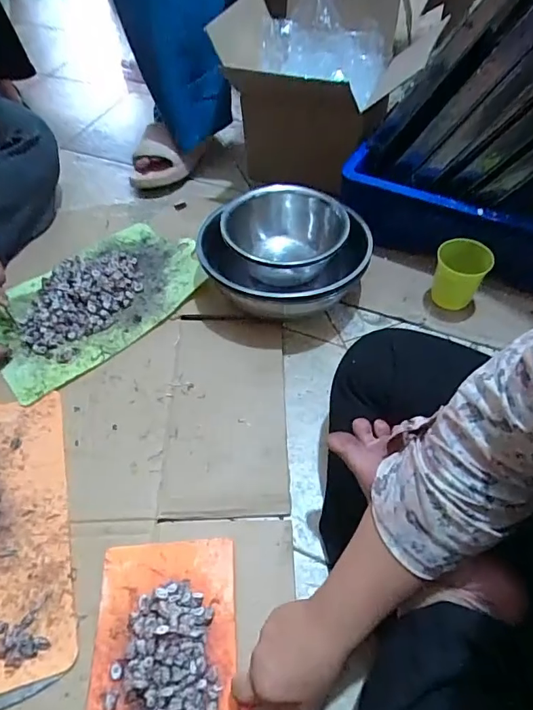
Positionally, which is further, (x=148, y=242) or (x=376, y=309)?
(x=148, y=242)

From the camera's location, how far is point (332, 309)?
742 millimetres

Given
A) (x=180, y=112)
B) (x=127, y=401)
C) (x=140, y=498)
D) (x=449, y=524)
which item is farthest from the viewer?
(x=180, y=112)

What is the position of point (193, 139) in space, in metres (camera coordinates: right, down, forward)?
(-0.178, -0.525, 1.138)

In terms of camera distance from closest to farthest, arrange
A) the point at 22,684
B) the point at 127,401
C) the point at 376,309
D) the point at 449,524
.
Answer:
the point at 449,524 → the point at 22,684 → the point at 127,401 → the point at 376,309

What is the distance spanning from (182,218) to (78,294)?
0.945 ft

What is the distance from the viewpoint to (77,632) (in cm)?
48.9

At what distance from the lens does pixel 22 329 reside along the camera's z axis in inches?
29.00

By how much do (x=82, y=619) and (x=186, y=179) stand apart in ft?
2.656

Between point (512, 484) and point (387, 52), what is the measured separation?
0.932m

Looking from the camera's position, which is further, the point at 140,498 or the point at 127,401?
the point at 127,401

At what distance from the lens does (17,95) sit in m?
1.249

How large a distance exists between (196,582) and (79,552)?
145 millimetres

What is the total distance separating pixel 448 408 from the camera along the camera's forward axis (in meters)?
0.362

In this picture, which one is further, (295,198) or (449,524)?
(295,198)

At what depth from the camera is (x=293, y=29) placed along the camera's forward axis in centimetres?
88.5

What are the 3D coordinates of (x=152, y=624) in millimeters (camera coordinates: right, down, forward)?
(-114, 270, 466)

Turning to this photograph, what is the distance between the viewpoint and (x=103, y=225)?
0.924m

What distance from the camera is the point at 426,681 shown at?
0.360 meters

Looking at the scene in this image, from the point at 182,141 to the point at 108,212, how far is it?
342 mm

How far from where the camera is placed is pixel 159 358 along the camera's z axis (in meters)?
0.707

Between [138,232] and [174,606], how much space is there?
2.102 ft

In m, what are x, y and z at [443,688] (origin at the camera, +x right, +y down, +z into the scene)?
(0.135, 0.255, 0.356)
